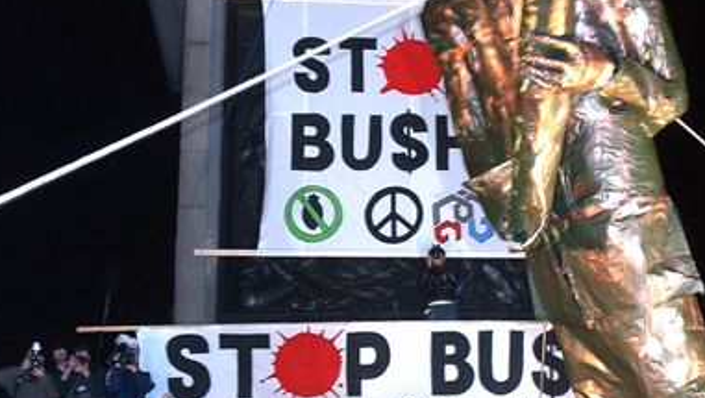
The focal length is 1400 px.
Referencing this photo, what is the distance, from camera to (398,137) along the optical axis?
12776 mm

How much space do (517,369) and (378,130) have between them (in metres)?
2.50

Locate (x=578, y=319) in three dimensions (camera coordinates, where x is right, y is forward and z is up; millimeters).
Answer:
(652, 4066, -347)

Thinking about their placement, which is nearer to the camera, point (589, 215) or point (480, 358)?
point (589, 215)

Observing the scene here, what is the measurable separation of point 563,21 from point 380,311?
8.58 meters

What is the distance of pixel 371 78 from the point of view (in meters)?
13.0

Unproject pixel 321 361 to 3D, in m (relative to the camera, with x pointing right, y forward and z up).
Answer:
(-0.27, 11.97, -1.38)

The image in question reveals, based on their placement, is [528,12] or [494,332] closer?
[528,12]

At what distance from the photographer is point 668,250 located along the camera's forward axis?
157 inches

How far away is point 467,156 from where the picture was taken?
432cm

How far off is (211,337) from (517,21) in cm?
823

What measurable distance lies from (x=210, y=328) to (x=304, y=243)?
3.71 feet

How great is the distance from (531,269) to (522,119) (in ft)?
1.64

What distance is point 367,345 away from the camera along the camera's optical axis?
1199cm

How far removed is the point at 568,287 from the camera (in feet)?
13.3

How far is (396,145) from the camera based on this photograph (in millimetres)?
12755

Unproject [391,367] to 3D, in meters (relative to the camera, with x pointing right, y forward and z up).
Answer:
(0.33, 11.93, -1.42)

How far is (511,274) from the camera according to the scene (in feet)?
42.0

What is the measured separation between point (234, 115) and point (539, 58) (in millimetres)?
9330

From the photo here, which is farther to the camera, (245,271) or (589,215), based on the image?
(245,271)

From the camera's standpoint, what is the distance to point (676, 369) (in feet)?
12.7
